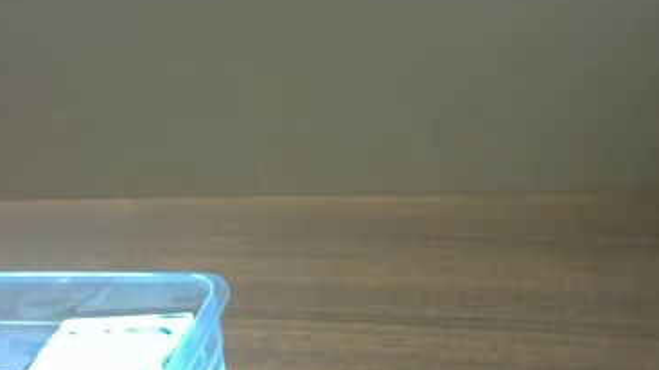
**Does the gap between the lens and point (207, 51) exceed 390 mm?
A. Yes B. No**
A.

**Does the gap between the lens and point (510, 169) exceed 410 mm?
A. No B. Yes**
B.

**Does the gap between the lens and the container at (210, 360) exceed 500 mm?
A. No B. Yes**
A.

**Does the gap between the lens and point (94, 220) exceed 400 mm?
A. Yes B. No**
A.

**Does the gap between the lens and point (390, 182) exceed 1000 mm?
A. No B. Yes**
A.

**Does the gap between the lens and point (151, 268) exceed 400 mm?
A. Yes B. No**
A.

